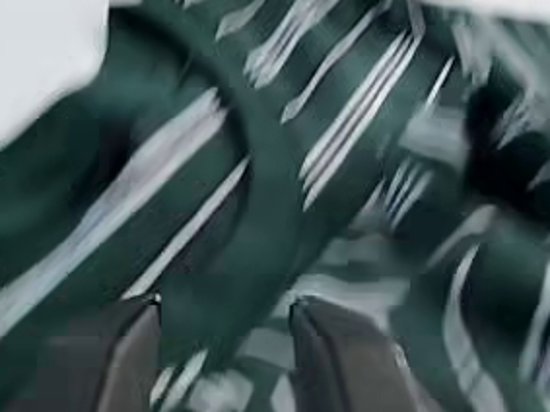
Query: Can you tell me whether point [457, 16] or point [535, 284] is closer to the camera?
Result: Point [535, 284].
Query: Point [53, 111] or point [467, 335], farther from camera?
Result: Point [53, 111].
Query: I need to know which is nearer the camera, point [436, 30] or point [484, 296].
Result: Point [484, 296].
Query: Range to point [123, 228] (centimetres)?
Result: About 11.8 centimetres.
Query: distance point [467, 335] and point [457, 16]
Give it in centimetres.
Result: About 13.0 centimetres.
